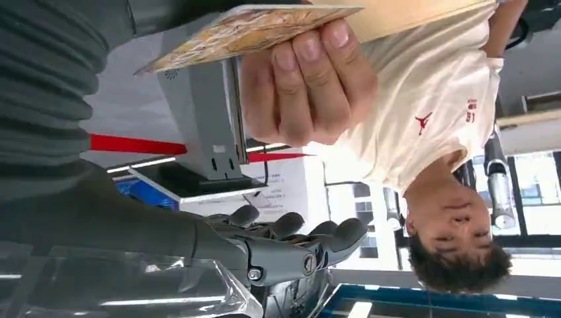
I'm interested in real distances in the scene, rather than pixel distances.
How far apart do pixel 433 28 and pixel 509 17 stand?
0.745ft

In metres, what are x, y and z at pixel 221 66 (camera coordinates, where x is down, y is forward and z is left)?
(-0.419, 1.269, 0.265)

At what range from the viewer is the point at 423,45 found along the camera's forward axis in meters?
0.645

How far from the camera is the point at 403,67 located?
654 mm

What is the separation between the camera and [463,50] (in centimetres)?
66.1

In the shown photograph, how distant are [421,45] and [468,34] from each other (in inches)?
4.43

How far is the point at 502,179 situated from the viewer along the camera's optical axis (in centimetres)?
138.8

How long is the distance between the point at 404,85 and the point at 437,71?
78 mm

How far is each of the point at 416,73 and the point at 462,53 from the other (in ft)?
0.387

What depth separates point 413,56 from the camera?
0.649m

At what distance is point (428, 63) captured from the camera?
65.7 centimetres

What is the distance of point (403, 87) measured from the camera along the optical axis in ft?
2.179

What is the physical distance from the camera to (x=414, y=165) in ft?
2.317

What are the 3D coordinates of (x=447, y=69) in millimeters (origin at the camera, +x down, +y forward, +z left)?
(-209, 651, -382)

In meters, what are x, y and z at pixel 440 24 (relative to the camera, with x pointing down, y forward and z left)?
(-0.308, 0.642, -0.360)

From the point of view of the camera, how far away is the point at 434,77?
2.131ft
